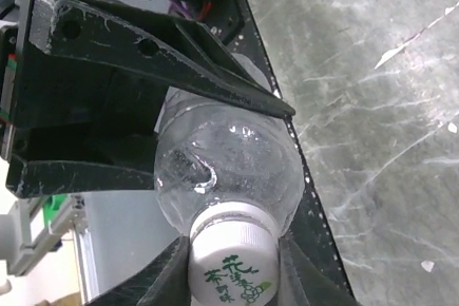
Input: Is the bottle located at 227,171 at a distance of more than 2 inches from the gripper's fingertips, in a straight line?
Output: nope
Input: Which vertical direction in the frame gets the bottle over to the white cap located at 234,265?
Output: down
